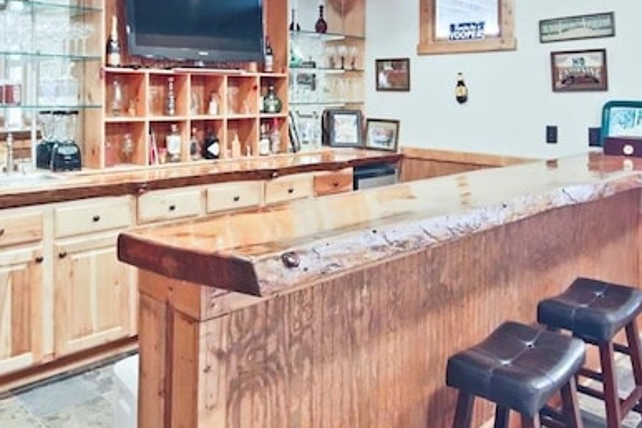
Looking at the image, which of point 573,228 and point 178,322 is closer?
point 178,322

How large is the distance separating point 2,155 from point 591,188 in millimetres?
2860

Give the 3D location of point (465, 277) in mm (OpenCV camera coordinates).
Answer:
(478, 212, 2256)

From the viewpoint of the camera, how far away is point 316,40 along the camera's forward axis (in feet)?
17.1

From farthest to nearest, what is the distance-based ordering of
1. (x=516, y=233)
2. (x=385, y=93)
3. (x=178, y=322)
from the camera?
(x=385, y=93) > (x=516, y=233) > (x=178, y=322)

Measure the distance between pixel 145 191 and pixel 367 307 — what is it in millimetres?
1966

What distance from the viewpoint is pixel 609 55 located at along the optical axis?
4005mm

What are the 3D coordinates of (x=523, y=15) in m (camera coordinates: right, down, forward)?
(1.30, -1.28, 4.39)

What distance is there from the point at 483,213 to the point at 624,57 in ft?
8.74

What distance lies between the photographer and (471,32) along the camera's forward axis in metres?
4.68

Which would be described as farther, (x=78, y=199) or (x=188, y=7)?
(x=188, y=7)

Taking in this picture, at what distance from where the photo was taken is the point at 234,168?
404 cm

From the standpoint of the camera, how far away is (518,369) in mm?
1903

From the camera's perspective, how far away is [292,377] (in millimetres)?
1638

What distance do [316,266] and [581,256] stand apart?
7.20 ft

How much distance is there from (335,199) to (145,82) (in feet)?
8.00

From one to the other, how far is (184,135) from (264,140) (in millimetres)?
756

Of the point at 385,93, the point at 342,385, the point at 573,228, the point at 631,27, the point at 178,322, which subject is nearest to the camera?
the point at 178,322

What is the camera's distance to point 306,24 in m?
5.17

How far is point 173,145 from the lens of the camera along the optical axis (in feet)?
13.8

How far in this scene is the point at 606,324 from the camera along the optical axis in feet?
7.79

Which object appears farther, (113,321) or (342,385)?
(113,321)

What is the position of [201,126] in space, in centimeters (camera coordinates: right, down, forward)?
(-81, -59, 447)
